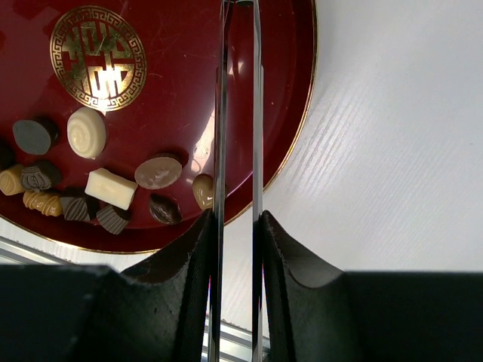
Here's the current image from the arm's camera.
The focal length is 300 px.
Query: Would turning the camera to the right make the red round lacquered plate at 158,108 drift toward the edge of the frame?
Result: yes
Query: Tapping the red round lacquered plate at 158,108 on its left edge sends it which way, away from the centre or toward the centre of the image?
Result: toward the centre
